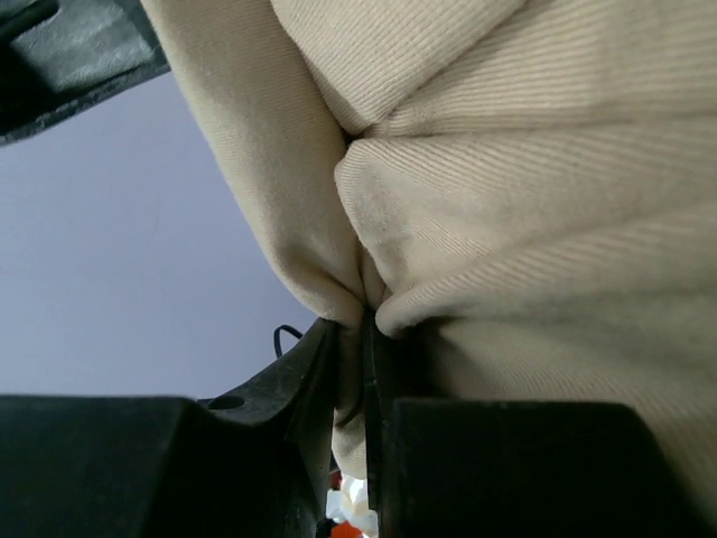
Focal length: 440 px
camera range to the spot at (145, 382) - 62.6 cm
depth of the spot at (6, 269) - 54.4 cm
nearer to lens (the spot at (480, 246) / the spot at (396, 253)) - the spot at (480, 246)
the spot at (384, 186) / the spot at (428, 73) distance - 2.8 cm
the spot at (384, 186)/the spot at (428, 73) closer to camera - the spot at (428, 73)
